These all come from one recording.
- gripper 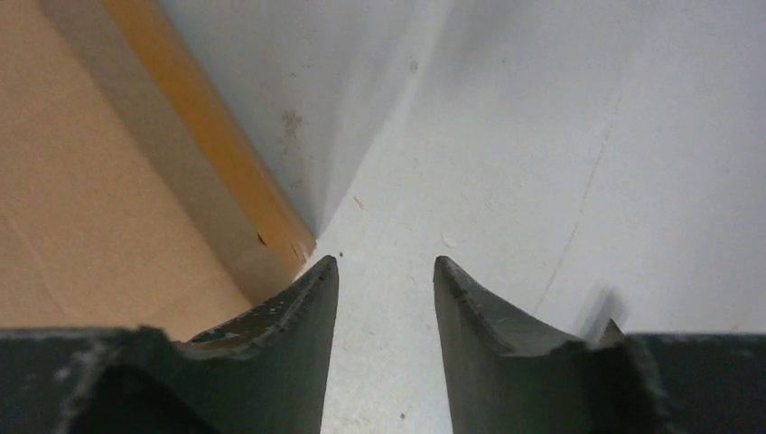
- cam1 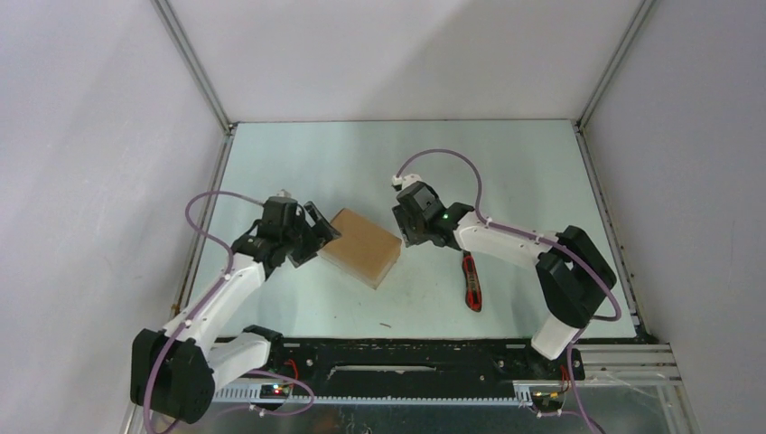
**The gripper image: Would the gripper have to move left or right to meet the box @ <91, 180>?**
I'm going with left.

